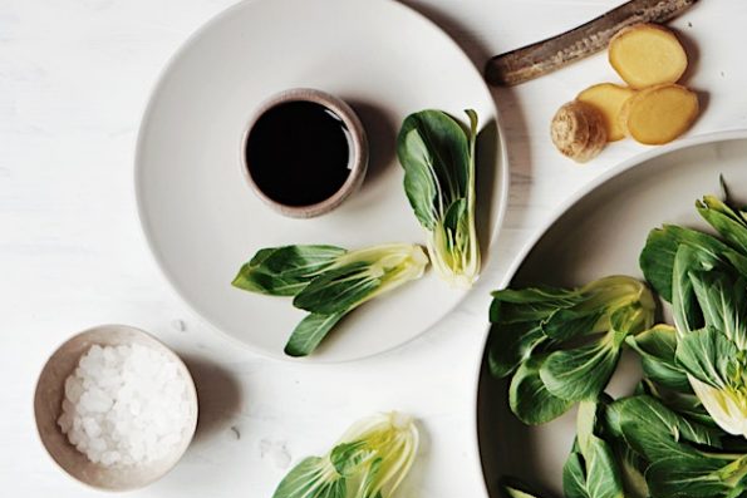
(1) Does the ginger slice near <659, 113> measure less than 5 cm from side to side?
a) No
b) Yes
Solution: b) Yes
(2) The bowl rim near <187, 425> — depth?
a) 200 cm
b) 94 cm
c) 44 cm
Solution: b) 94 cm
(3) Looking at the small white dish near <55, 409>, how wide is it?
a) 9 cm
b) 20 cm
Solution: a) 9 cm
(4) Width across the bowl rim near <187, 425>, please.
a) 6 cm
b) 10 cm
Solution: b) 10 cm
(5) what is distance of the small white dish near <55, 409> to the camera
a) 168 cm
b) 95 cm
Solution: b) 95 cm
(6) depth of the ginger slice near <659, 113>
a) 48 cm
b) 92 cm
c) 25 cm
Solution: b) 92 cm
